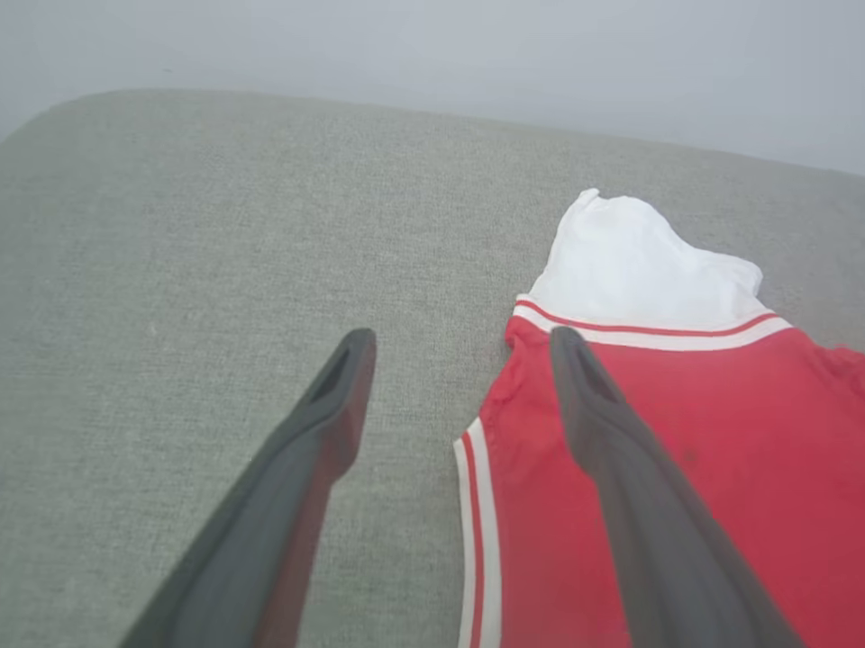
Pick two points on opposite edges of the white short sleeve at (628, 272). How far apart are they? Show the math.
Actual size ≈ 12.1 cm
Edge pixels: (555, 237), (736, 325)
Size in the image = √((736 − 555)² + (325 − 237)²) = 201 px
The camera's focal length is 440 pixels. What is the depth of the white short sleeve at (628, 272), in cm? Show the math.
Distance from the camera = focal length × actual size ÷ size in the image = 440 × 12.1 ÷ 201 = 26.5 cm
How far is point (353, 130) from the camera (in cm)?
36.1
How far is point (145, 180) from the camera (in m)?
0.291
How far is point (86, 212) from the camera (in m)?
0.268
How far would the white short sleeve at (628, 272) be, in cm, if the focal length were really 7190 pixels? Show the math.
Distance from the camera = focal length × actual size ÷ size in the image = 7190 × 12.1 ÷ 201 = 432.8 cm
